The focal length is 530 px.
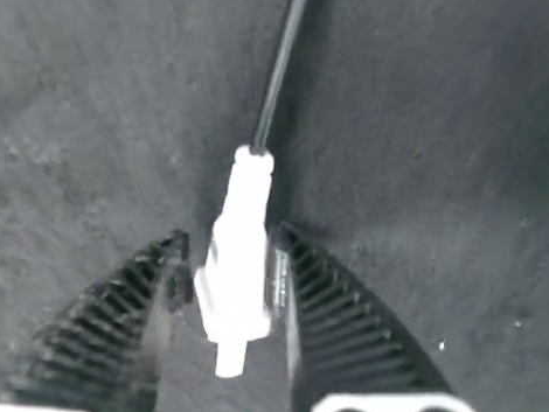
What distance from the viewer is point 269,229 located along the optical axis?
125mm

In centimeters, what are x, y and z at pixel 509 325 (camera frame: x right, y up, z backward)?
(5.9, -3.0, -14.2)

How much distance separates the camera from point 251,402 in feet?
0.51

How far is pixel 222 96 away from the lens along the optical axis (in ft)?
0.36

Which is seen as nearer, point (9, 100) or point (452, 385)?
point (9, 100)

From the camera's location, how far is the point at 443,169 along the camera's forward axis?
0.395 feet

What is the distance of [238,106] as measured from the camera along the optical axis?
112 mm

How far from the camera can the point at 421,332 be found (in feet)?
0.47

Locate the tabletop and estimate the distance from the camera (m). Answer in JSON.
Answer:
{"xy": [472, 79], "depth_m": 0.111}

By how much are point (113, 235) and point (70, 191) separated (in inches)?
0.58

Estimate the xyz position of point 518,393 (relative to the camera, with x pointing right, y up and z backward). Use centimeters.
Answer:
(6.6, -5.1, -15.4)

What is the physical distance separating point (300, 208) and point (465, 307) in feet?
0.17

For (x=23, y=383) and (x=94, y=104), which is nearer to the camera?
(x=23, y=383)

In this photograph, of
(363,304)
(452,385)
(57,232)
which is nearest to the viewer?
(363,304)

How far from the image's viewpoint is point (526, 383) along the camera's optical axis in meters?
0.15

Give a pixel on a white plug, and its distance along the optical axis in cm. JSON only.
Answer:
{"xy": [236, 290], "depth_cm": 12.2}

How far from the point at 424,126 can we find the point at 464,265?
3.8 cm

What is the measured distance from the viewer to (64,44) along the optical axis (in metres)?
0.10

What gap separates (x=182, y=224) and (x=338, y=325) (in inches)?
1.82
